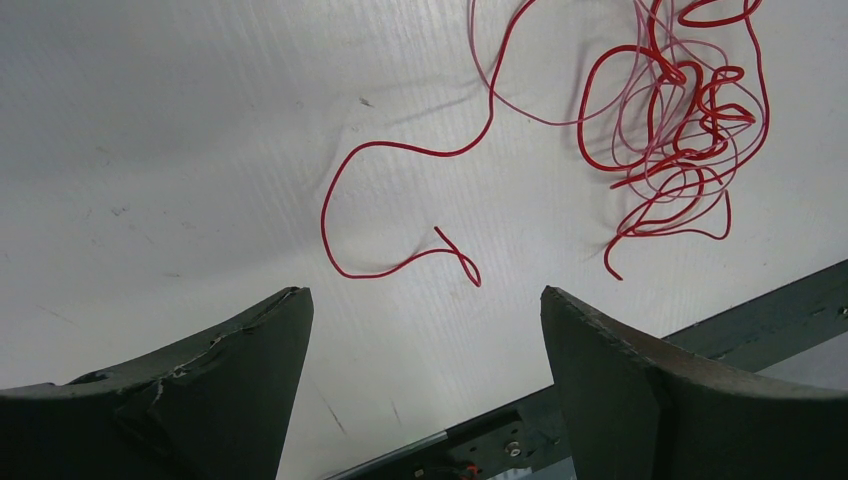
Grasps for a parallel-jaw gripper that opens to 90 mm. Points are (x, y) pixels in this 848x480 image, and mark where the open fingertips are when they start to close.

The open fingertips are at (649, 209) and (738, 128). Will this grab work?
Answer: No

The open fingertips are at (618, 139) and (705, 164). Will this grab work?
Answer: No

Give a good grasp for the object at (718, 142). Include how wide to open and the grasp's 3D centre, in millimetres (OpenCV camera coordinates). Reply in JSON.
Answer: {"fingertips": [[670, 102], [729, 135]], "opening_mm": 60, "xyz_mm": [162, -75, 258]}

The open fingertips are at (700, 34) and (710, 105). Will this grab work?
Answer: No

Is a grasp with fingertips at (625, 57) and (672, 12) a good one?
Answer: No

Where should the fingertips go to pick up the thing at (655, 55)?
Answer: [[636, 91], [681, 51]]

